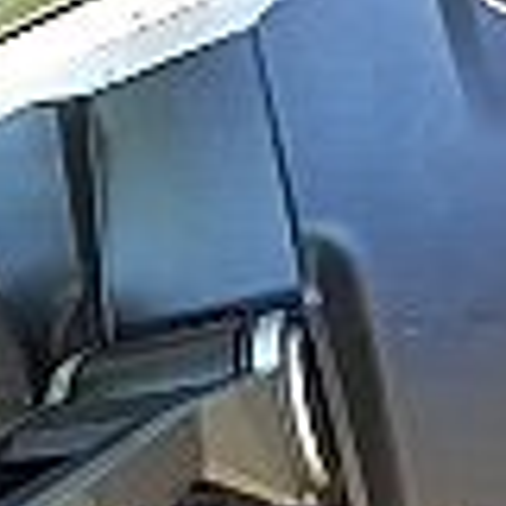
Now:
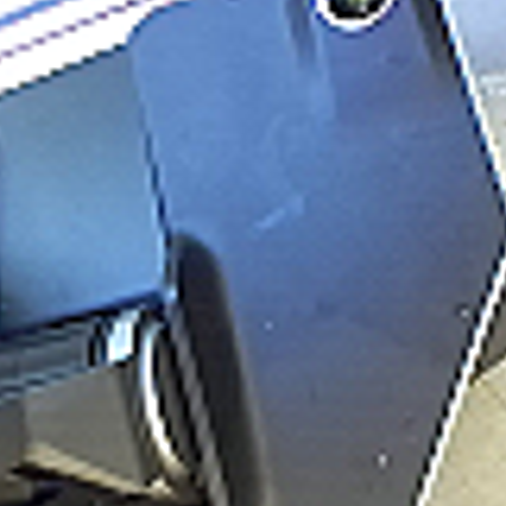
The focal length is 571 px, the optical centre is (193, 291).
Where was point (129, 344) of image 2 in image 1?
[275, 351]
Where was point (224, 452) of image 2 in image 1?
[369, 467]
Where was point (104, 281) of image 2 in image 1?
[228, 279]
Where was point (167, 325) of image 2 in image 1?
[306, 330]
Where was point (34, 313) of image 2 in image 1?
[155, 309]
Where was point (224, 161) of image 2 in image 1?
[365, 157]
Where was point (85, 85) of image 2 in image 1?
[205, 73]
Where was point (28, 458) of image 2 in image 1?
[201, 471]
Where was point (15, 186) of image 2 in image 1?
[131, 180]
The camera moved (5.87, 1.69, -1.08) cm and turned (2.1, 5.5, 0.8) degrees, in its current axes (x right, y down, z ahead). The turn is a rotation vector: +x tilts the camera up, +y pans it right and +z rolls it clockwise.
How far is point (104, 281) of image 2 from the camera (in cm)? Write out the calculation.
Match in image 1: (228, 279)
Lens distortion: small
Corrected for the turn = (228, 279) rotated by (-2.1, -5.5, -0.8) degrees = (173, 300)
Disparity in x = 173 - 104 = 69 px
Pixels from centre = 173 - 193 = -20 px
Depth = (focal length * move right - pixels from centre * move ahead) / disparity = (571 * 5.87 - (-20) * (-1.08)) / 69 = (3351.77 - 21.6) / 69 = 3330.17 / 69 = 48.3 cm
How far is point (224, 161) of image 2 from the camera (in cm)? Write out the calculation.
Match in image 1: (365, 157)
Lens distortion: small
Corrected for the turn = (365, 157) rotated by (-2.1, -5.5, -0.8) degrees = (304, 180)
Disparity in x = 304 - 224 = 80 px
Pixels from centre = 304 - 193 = 111 px
Depth = (focal length * move right - pixels from centre * move ahead) / disparity = (571 * 5.87 - 111 * (-1.08)) / 80 = (3351.77 - (-119.88)) / 80 = 3471.65 / 80 = 43.4 cm
